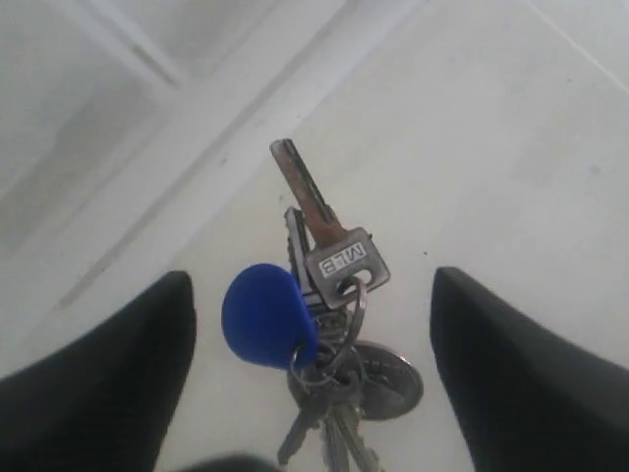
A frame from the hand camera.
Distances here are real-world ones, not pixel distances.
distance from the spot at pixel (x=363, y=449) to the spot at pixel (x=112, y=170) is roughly 21.0cm
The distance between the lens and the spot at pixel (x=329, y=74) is 28.2cm.
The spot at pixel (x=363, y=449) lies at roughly 24.3cm from the camera.
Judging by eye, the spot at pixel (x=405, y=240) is 26.0cm from the camera.
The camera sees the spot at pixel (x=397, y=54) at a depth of 27.9cm.
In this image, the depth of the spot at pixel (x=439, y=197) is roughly 26.2cm.
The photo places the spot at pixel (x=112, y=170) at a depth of 29.2cm.
